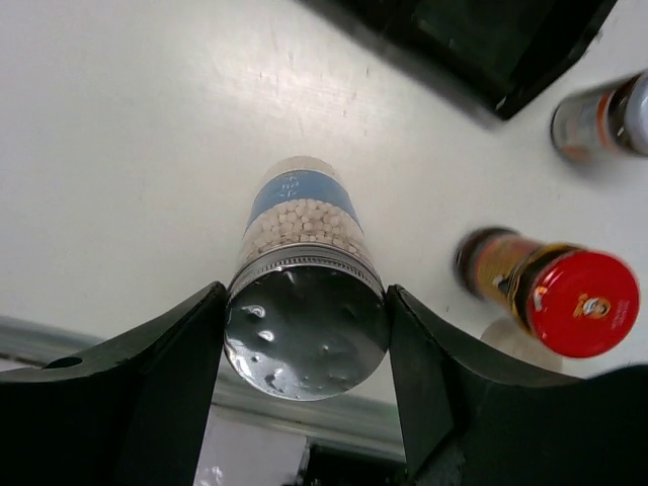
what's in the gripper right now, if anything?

a clear jar with a silver lid

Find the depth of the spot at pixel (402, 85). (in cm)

33.0 cm.

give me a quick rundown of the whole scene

Two black gripper fingers hold a clear jar of small white balls with a dented silver lid and a blue label. To the right are a jar with a red lid and another container partly cut off by the frame. A black tray-like object sits at the top, all on a pale surface.

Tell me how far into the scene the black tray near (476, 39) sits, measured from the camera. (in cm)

32.5 cm.

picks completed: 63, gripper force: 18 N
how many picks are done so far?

63 picks

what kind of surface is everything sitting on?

a smooth, whitish tabletop

